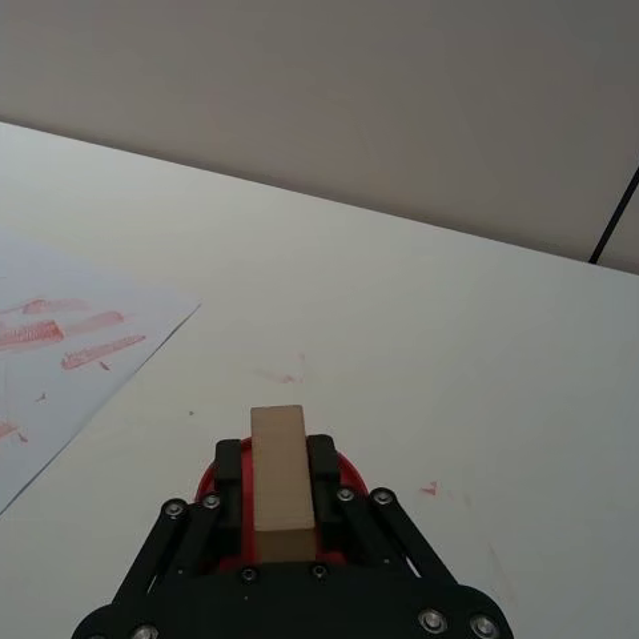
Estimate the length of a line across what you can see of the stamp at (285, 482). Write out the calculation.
Actual span: about 1.6 cm
Endpoints: (254, 485), (309, 481)
Apparent span = sqrt((309 - 254)^2 + (485 - 481)^2) = 55 px
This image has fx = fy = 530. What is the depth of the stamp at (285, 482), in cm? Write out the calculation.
Depth = focal length * actual span / apparent span = 530 * 1.6 / 55 = 15.4 cm
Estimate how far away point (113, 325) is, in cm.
28.7
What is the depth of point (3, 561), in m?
0.187
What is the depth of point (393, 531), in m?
0.133
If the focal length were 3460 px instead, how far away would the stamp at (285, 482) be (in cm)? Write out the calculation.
Depth = focal length * actual span / apparent span = 3460 * 1.6 / 55 = 100.7 cm
